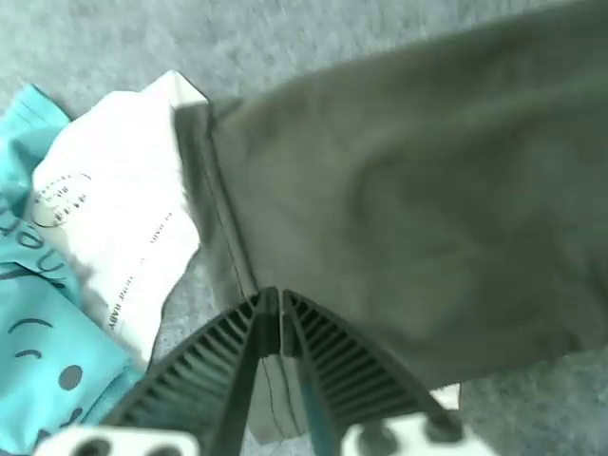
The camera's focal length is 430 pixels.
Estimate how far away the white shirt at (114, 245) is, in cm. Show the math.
True span ≈ 12.6 cm
Opposite edges: (111, 333), (121, 91)
Apparent span = √((121 - 111)² + (333 - 91)²) = 242 px
Distance from the camera = focal length · true span / apparent span = 430 · 12.6 / 242 = 22.4 cm
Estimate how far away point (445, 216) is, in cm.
20.4
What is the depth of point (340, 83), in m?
0.22
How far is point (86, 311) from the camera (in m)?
0.22
